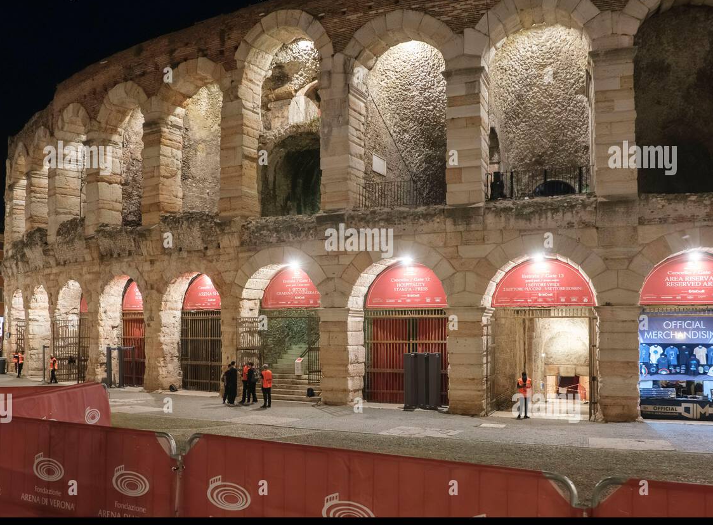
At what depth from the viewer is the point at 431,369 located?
51.5 feet

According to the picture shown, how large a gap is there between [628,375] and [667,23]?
30.1ft

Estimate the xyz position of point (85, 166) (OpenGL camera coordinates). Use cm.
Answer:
(-956, 340, -2187)

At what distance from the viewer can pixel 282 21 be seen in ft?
56.6

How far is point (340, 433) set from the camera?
40.7 feet

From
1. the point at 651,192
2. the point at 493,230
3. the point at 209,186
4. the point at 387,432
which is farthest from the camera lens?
the point at 209,186

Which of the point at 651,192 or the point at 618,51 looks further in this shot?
the point at 651,192

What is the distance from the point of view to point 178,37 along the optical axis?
19.3 meters

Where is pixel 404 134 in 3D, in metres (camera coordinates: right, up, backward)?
(1.55, 4.15, -20.03)

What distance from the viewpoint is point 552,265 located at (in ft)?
48.3

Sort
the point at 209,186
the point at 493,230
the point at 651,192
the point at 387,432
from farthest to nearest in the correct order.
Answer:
the point at 209,186 → the point at 651,192 → the point at 493,230 → the point at 387,432

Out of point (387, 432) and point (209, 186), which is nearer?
point (387, 432)

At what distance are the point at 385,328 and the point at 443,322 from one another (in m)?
1.68

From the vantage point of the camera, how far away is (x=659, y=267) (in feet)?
45.4

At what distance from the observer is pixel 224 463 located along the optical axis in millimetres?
5844

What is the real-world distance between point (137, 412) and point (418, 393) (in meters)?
7.09

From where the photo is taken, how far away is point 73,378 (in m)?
22.9

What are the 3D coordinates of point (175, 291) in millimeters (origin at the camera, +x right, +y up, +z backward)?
(-5757, -910, -19608)

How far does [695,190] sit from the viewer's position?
55.3 feet

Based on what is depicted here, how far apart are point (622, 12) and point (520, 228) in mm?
5320

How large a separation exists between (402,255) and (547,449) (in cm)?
636

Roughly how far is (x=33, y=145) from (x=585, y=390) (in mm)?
22993

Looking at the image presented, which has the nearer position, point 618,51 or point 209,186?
point 618,51
